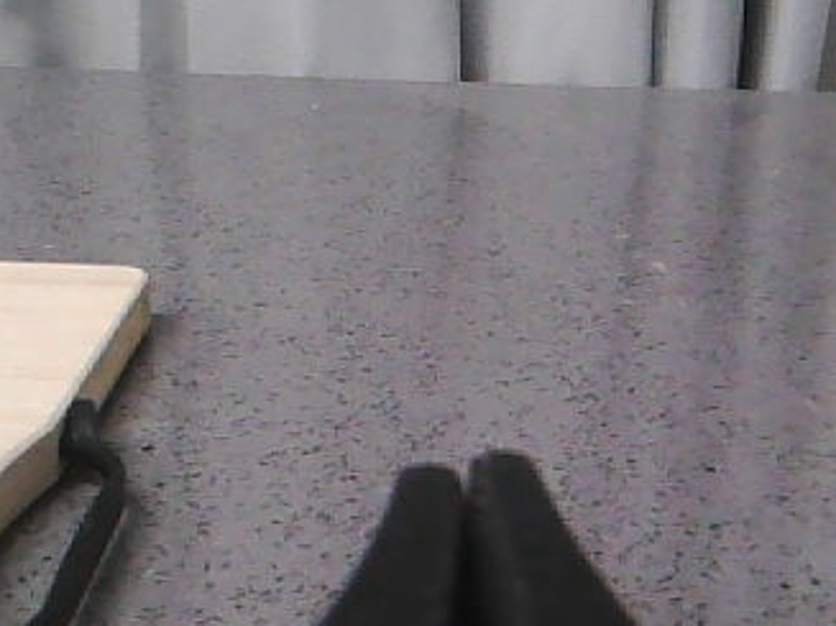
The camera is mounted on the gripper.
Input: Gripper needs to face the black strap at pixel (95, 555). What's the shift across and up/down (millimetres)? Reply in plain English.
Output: You'd go 82 mm left and 96 mm down.
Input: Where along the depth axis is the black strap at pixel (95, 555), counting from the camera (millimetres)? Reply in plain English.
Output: It's about 274 mm away.
